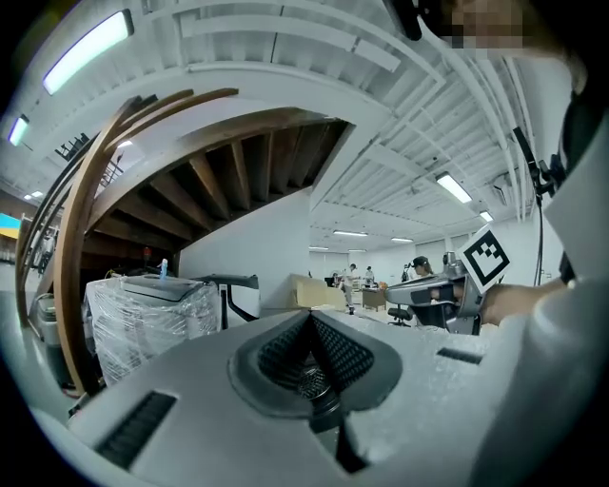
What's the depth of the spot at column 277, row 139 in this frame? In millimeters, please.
I'd estimate 1023 mm.

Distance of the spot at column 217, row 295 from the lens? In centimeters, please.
Depth: 77 cm.

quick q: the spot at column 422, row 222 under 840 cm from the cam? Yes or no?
yes

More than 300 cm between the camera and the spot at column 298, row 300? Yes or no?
no

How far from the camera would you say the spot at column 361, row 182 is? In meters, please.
2.15 m or so.

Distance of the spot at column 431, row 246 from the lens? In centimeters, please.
Looks like 462 cm.

